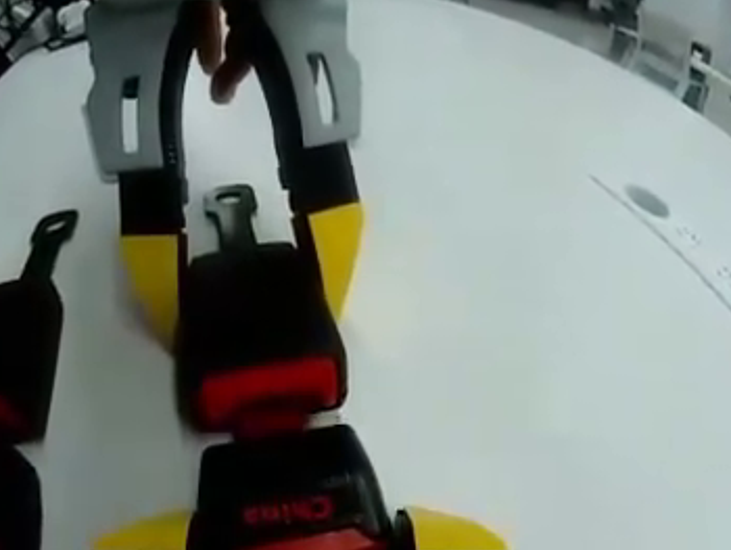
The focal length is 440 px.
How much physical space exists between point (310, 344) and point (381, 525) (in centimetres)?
5.9

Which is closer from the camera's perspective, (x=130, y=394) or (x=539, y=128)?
(x=130, y=394)

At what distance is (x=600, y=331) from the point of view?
0.19m

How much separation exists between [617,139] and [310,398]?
0.43 m

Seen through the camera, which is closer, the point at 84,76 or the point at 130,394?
the point at 130,394

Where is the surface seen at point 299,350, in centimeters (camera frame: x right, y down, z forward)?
(-2.0, 2.3, 13.3)

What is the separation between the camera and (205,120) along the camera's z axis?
1.099 feet

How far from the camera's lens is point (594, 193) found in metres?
0.29

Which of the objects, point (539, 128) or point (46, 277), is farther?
point (539, 128)

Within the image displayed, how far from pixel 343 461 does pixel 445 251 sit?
134 mm

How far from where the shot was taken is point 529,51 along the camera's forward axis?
661mm

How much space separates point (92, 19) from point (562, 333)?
225mm

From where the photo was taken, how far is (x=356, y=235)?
0.16m

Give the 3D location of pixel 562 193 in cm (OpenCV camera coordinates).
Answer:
(13.9, -5.9, 28.5)

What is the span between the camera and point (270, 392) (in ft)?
0.42

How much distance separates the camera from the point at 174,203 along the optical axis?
5.50 inches

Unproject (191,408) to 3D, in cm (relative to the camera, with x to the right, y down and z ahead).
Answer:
(-5.3, 4.1, 12.5)

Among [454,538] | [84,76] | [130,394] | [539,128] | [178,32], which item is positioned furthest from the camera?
[84,76]

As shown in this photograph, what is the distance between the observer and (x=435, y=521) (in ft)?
0.31

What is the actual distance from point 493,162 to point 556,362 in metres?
0.17

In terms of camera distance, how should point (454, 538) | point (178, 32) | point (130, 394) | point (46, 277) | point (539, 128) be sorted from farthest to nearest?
point (539, 128)
point (46, 277)
point (130, 394)
point (178, 32)
point (454, 538)

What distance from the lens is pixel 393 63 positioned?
485 mm

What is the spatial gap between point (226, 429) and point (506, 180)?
23.9 centimetres
